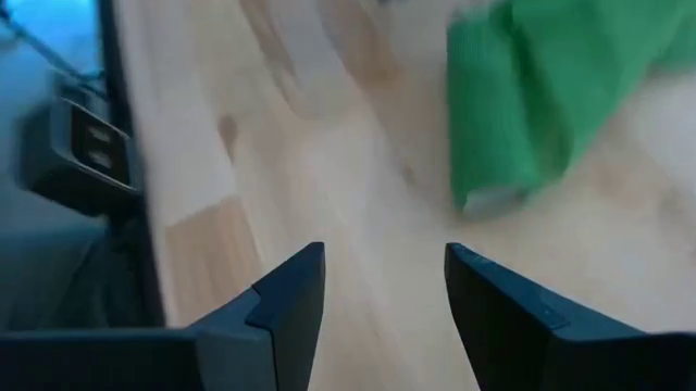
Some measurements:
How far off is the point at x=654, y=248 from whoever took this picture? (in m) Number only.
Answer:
0.144
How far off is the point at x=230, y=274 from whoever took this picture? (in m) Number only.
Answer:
0.175
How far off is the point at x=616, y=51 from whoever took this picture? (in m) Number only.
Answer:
0.143
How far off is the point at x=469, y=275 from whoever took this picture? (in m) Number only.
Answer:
0.087
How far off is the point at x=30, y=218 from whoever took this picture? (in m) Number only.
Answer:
0.404
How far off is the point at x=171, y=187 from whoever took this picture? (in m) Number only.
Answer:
0.205
